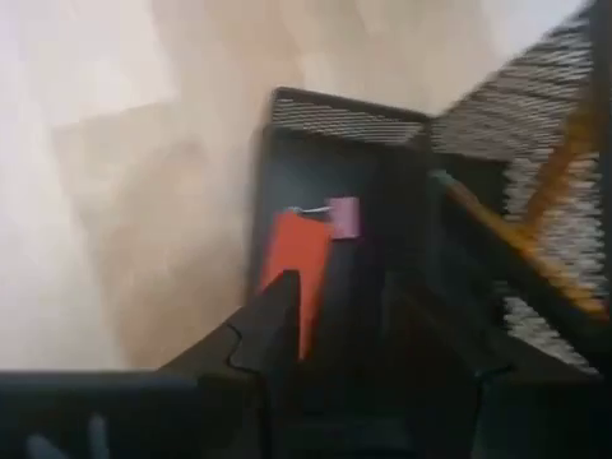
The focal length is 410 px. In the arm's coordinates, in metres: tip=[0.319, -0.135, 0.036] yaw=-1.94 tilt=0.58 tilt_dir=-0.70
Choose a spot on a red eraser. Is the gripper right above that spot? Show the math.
Red eraser: at (293, 260)
Where the gripper would land: (317, 298)
Gap right in the picture ≈ -0.008 m
Gap up in the picture ≈ 0.012 m
Picture right, in the arm's axes = (cos(yaw), sin(yaw)) = (cos(-1.94), sin(-1.94)) = (-0.361, -0.933)
Picture up, in the arm's axes = (-sin(yaw), cos(yaw)) = (0.933, -0.361)
Move = gap right × picture right + gap up × picture up = -0.008 × (-0.361, -0.933) + 0.012 × (0.933, -0.361) = (0.014, 0.003) m
Goal = tip + move = (0.319, -0.135) + (0.014, 0.003) = (0.333, -0.132) m
Distance to move = √(0.014² + 0.003²) = 0.014 m
Lined up (within 0.02 m)? 0.014 < 0.02, so yes
